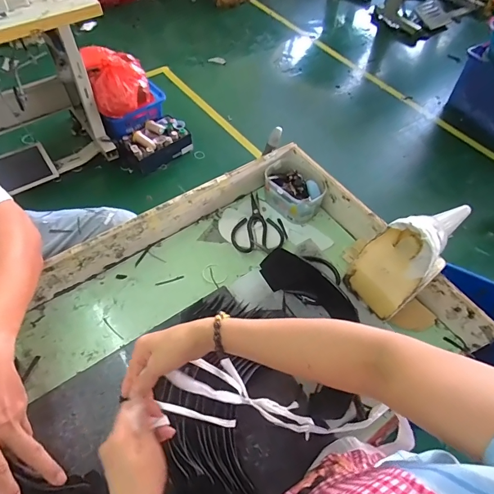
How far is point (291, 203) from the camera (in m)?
0.76
